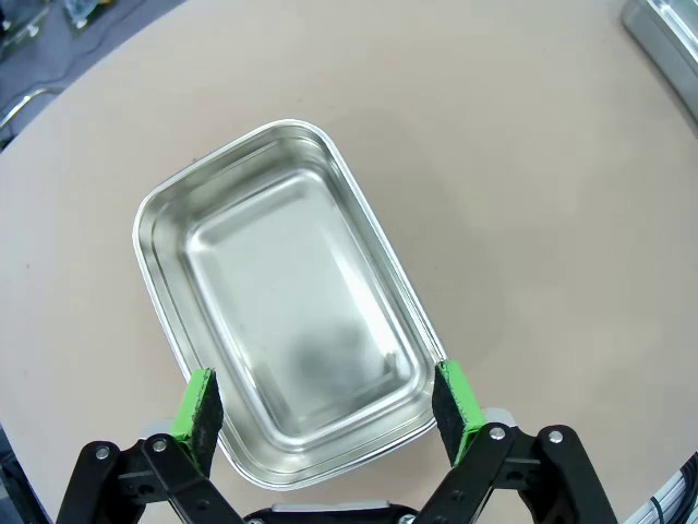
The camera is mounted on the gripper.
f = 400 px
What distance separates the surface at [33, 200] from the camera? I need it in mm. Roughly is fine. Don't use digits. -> two hundred eighty-five millimetres
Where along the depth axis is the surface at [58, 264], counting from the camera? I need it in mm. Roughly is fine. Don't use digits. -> two hundred seventy-six millimetres
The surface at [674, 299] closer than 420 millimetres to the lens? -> yes
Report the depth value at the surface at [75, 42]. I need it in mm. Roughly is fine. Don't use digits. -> one thousand three hundred seventy-nine millimetres
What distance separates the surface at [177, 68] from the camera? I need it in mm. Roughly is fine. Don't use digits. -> two hundred eighty-five millimetres
